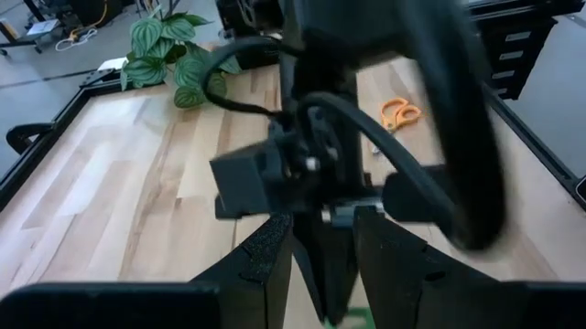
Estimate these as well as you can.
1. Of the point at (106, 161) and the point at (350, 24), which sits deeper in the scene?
the point at (106, 161)
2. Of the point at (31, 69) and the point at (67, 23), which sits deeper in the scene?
the point at (67, 23)
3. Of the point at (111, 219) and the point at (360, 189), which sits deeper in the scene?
the point at (111, 219)
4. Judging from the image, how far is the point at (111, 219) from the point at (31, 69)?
about 4.230m
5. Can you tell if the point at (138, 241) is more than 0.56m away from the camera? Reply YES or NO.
NO
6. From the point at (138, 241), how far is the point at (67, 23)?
about 5.072m
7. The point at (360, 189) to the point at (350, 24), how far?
about 0.097m
